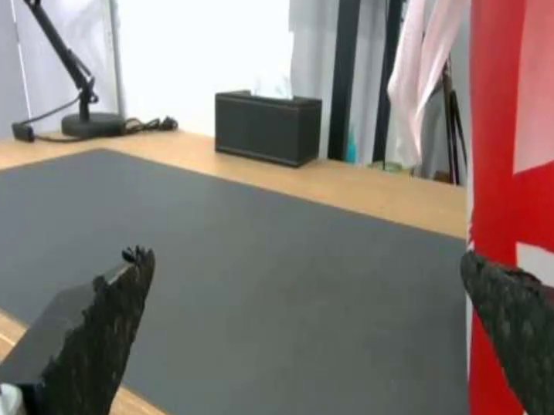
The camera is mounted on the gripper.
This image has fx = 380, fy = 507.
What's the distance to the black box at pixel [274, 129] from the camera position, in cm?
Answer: About 75.3 centimetres
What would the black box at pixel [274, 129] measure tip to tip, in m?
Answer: About 0.223 metres
